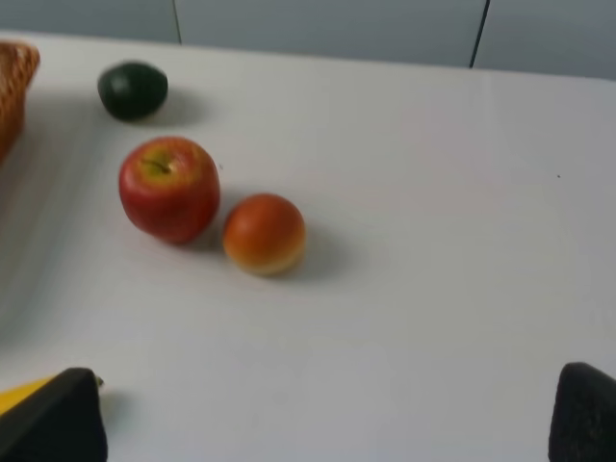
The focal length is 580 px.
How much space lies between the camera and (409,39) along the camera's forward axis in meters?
0.73

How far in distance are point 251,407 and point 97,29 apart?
1.967 ft

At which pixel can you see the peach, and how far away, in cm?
[265,234], 43.2 cm

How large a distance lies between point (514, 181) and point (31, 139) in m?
0.45

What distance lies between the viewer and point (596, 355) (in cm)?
43.5

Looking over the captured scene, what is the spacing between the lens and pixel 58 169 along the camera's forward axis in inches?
20.67

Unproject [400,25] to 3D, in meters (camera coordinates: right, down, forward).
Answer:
(0.110, -0.252, 0.719)

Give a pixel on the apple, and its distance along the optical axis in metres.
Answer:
(170,188), 0.439 metres

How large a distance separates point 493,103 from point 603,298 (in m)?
0.23

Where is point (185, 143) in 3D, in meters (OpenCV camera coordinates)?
(-0.098, -0.070, 0.463)

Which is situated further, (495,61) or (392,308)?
(495,61)

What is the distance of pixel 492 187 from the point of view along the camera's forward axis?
53.1 cm

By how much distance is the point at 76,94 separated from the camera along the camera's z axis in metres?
0.59

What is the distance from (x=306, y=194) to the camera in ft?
1.70

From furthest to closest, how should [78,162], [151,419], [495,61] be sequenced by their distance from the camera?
[495,61] → [78,162] → [151,419]

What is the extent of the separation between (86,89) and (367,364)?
39.6cm

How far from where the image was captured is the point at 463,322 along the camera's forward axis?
44.6cm

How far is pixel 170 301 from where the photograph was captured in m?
0.45

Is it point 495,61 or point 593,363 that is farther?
point 495,61
